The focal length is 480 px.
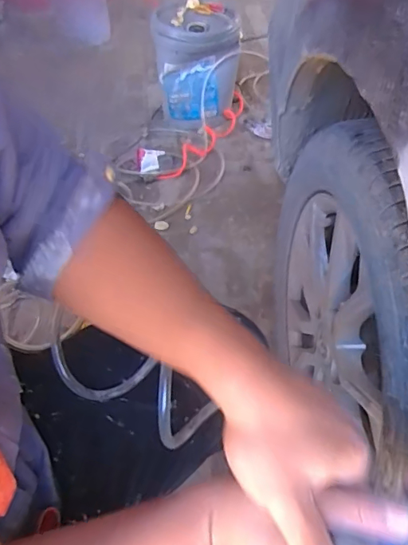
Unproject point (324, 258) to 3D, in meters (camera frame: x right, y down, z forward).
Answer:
(0.180, -0.021, 0.720)

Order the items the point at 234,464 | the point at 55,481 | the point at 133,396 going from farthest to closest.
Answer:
the point at 133,396 → the point at 55,481 → the point at 234,464

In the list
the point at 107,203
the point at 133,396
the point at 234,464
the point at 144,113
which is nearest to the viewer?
the point at 234,464

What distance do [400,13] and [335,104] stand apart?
16.17 inches

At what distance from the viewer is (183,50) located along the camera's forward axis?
151.5cm

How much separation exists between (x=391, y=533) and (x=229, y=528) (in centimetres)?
10.1

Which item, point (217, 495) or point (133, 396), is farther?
point (133, 396)

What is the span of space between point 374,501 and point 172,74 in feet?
4.986

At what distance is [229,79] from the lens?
1.754 m

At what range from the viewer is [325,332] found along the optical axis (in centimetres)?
69.0

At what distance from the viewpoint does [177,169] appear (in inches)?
60.63

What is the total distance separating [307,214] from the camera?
2.482 ft

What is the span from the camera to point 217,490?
0.332 meters

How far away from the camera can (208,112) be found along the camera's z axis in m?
1.685

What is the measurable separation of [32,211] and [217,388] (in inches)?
7.93

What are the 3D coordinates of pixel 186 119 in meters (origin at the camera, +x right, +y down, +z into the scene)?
(-0.061, -0.542, 1.705)

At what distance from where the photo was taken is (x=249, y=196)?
1464 mm

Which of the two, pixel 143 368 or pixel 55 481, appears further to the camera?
pixel 143 368

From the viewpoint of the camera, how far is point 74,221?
14.18 inches

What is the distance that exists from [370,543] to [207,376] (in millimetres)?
141

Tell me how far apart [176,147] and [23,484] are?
1.376 metres

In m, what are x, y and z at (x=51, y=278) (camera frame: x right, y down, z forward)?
(-0.122, 0.005, 0.385)

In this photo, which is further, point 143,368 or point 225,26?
point 225,26
